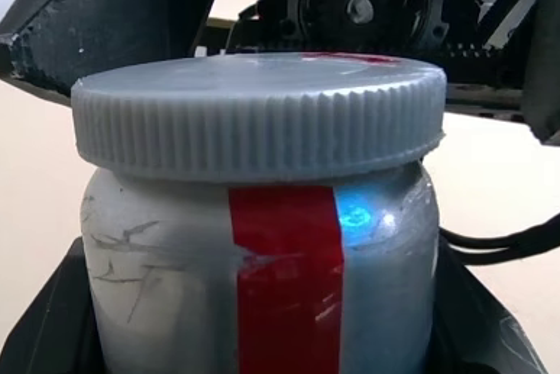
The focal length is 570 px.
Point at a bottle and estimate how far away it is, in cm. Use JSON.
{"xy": [258, 219], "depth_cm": 7.1}
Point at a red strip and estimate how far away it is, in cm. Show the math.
Location: (290, 280)
Edges: (237, 326), (338, 322)
Span in the image = sqrt((338 - 237)^2 + (326 - 322)^2) = 101 px
Physical span ≈ 1.3 cm
Distance from the camera = focal length * physical span / span in the image = 570 * 1.3 / 101 = 7.3 cm
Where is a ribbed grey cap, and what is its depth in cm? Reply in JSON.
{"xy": [242, 118], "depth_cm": 6.9}
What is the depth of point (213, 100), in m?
0.069
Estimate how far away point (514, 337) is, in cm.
8.1
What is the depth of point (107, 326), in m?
0.084
